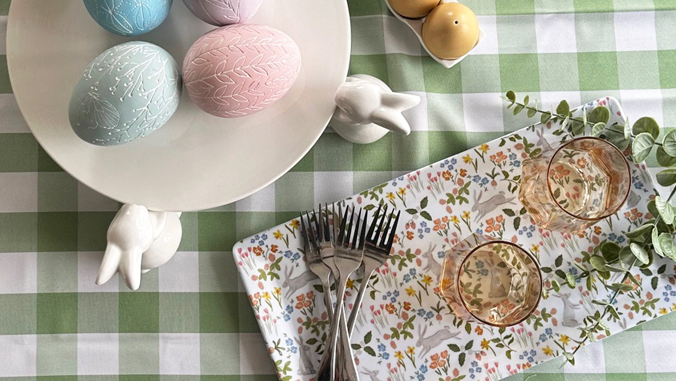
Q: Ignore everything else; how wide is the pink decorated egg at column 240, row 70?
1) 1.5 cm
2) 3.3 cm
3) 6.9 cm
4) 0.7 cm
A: 3
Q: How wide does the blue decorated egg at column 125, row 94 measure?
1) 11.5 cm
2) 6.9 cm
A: 2
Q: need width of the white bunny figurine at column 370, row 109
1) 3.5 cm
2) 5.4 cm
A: 2
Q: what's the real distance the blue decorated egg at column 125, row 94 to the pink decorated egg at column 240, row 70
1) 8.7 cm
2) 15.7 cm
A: 1
